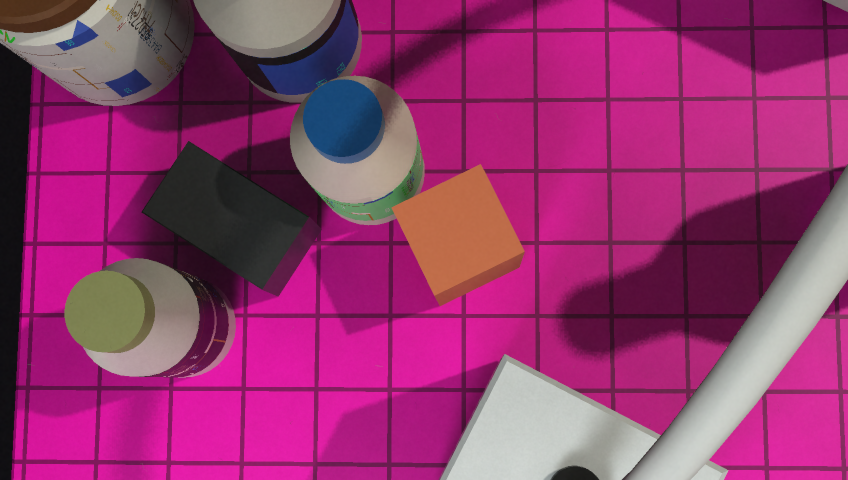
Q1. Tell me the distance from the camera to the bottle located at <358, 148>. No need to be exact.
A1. About 42 cm.

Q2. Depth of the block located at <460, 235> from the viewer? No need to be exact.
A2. About 46 cm.

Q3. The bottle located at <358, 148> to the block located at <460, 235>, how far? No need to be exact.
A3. About 6 cm.

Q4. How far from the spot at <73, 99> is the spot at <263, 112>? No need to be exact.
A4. About 9 cm.

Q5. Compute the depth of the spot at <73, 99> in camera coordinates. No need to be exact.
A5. About 54 cm.

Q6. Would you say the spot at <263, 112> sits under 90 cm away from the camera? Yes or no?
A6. Yes.

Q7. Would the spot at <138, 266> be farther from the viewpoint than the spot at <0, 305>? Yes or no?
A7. No.

